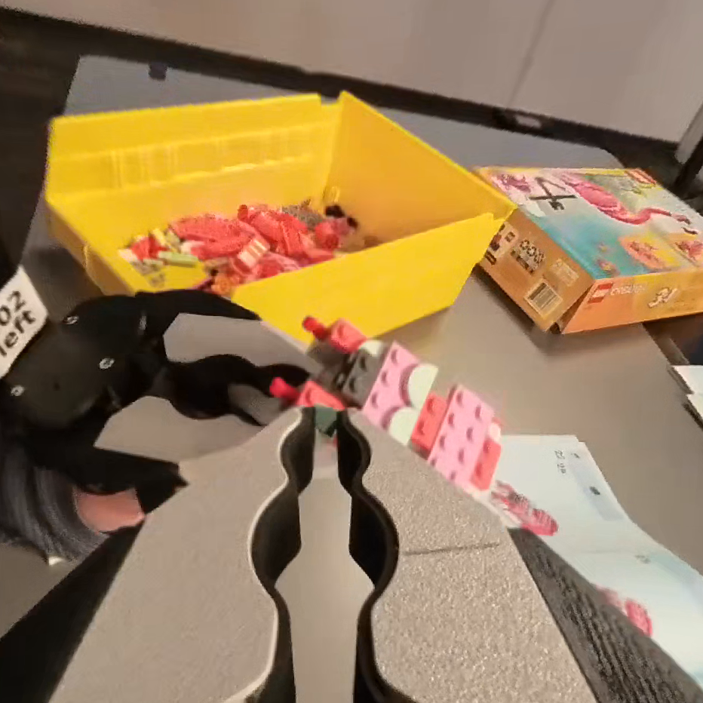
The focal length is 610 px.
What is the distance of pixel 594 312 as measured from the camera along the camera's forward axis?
1.924 feet

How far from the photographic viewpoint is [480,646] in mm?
71

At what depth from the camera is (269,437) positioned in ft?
0.384

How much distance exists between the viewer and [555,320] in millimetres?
563

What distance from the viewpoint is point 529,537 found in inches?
3.61

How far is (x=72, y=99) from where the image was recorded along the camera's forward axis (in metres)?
0.710

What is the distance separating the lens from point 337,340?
0.183m

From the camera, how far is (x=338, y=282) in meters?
0.414
